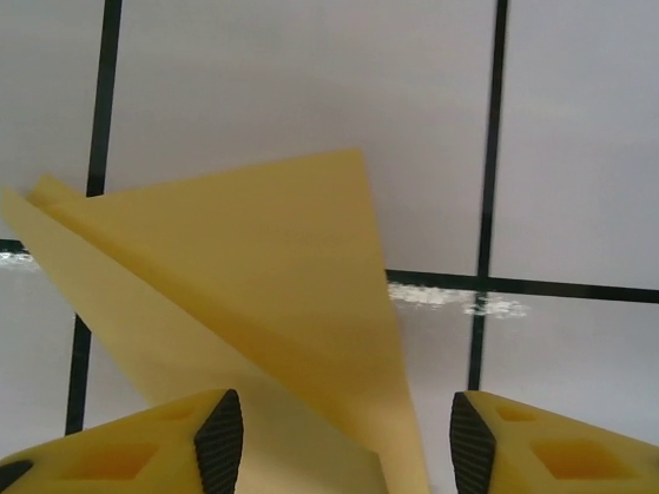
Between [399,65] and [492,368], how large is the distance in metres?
0.09

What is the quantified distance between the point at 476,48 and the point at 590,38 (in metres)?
0.04

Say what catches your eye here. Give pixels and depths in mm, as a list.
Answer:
- plane (272, 298): 118 mm

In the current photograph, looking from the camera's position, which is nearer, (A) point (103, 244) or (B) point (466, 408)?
(B) point (466, 408)

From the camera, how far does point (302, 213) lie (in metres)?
0.12

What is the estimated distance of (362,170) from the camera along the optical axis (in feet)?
0.40

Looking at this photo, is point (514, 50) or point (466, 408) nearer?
point (466, 408)

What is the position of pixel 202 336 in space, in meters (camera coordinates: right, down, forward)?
(-0.031, 0.022, 0.115)

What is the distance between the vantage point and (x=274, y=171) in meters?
0.12

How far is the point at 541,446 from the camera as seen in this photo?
0.07 meters

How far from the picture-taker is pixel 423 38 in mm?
123

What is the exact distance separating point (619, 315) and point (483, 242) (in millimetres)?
47

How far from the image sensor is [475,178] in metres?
0.12

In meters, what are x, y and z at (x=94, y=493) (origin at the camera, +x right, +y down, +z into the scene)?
(-0.030, 0.031, 0.060)

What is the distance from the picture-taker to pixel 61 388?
0.11m

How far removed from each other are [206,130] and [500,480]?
9.7 centimetres

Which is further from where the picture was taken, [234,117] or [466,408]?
[234,117]

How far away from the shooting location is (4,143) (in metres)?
0.11
